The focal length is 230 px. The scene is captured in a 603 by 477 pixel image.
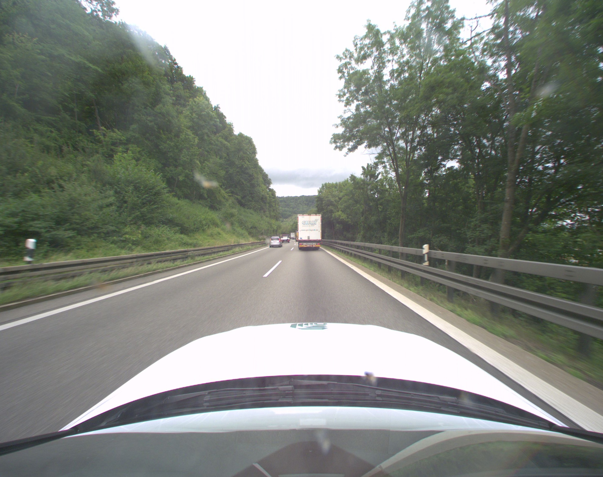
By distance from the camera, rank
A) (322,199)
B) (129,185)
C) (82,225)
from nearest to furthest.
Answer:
(82,225) → (129,185) → (322,199)

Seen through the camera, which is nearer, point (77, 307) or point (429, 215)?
point (77, 307)

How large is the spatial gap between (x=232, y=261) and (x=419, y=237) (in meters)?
12.8

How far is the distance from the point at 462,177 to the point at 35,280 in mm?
21190

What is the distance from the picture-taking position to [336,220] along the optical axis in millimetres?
46198

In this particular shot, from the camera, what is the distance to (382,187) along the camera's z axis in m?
26.4

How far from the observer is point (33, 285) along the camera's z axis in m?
5.67

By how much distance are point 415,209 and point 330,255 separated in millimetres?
7345

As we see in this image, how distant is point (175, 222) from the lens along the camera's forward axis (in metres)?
20.1

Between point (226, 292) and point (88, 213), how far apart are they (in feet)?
33.9

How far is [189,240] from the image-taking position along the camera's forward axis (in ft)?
60.8

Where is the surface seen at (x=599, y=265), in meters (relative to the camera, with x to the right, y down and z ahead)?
(9.55, 0.91, 7.34)

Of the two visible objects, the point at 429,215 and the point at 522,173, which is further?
the point at 429,215

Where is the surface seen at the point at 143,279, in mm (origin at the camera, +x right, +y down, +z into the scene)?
(-5850, 1520, 8152)

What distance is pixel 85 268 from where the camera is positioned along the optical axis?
7.60 m

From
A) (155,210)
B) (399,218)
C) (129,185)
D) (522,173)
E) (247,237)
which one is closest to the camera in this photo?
(522,173)

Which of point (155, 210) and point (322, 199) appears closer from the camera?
point (155, 210)

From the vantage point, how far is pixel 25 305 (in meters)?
5.11

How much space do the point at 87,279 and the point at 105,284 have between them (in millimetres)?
470

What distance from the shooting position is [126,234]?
13577 mm

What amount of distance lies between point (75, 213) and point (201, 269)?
7005mm

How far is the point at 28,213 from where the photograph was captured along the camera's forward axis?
8.93m

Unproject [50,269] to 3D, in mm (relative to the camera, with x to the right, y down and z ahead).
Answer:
(-7062, 890, 6238)
